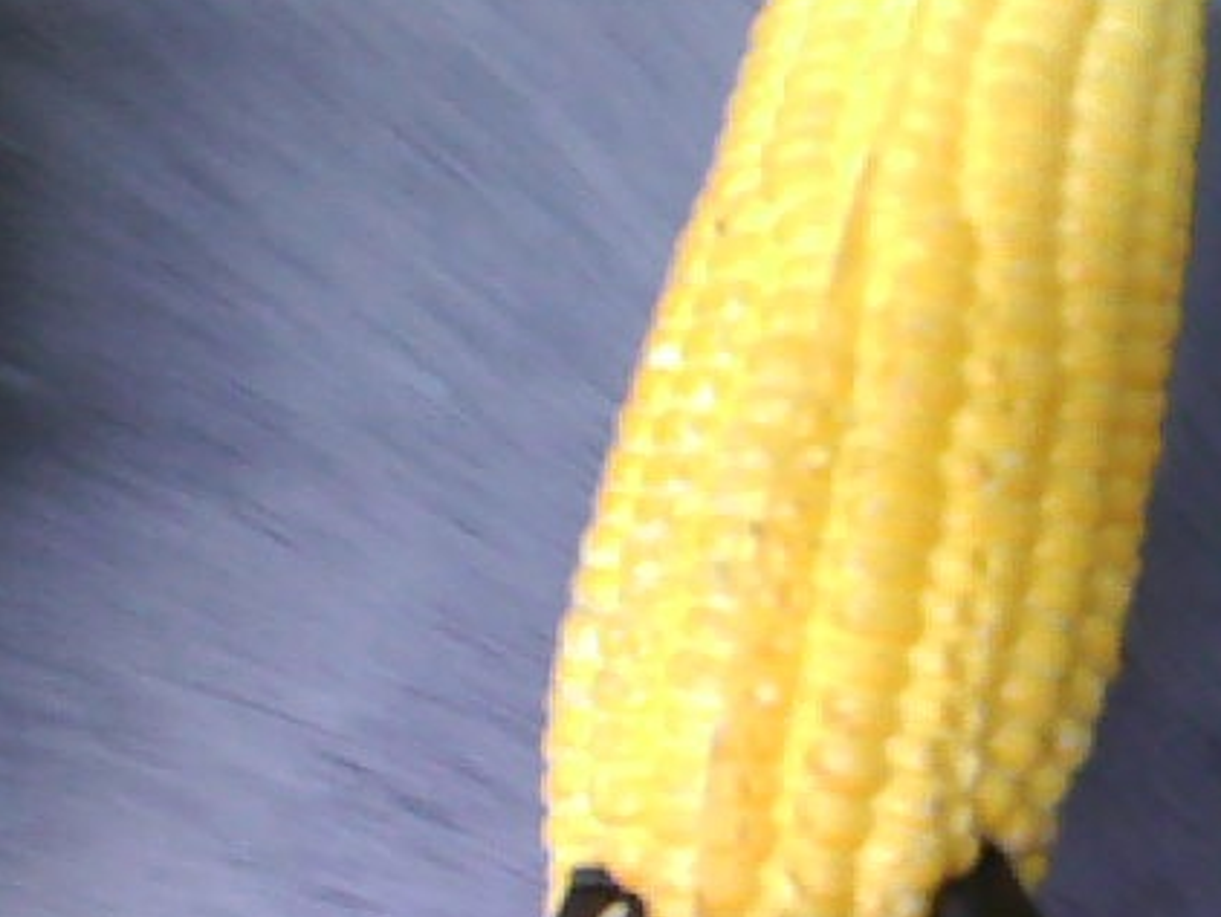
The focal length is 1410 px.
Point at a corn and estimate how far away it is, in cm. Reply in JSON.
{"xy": [849, 594], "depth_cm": 10.1}
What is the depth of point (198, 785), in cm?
20.8
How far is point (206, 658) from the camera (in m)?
0.211
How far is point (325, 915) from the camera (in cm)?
20.2
